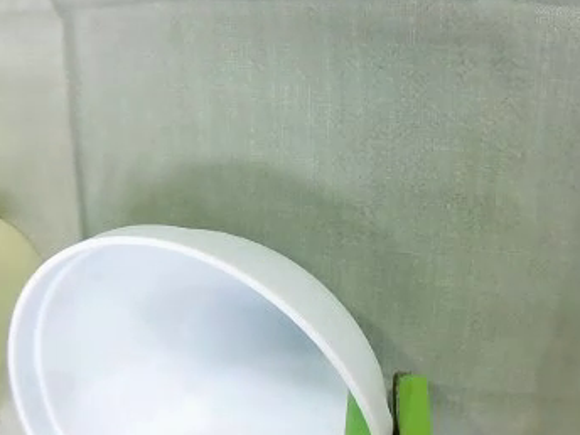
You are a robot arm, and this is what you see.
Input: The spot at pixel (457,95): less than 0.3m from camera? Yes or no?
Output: Yes
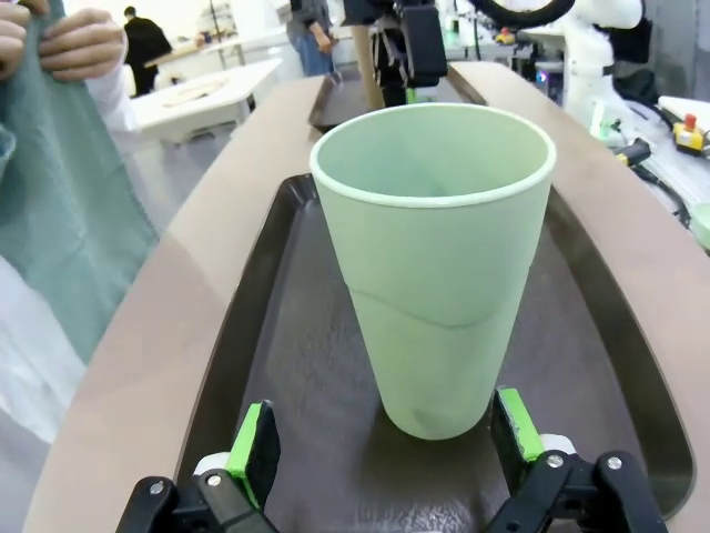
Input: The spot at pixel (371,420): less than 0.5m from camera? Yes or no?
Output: Yes
